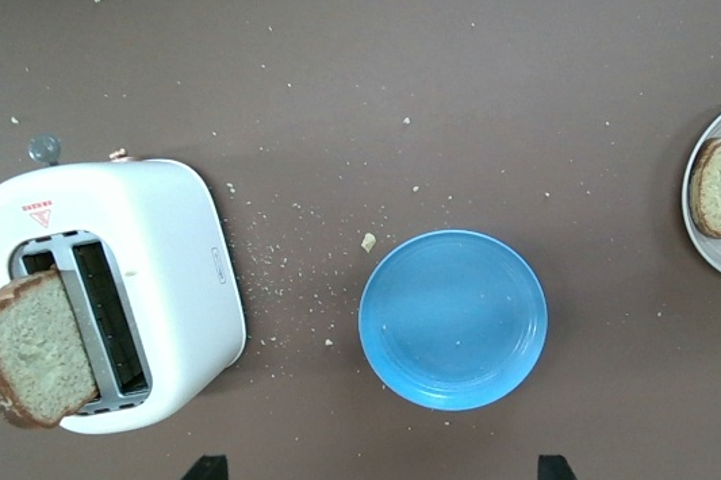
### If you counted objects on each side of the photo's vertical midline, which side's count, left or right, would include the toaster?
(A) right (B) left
B

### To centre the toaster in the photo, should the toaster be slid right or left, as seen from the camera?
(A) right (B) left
A

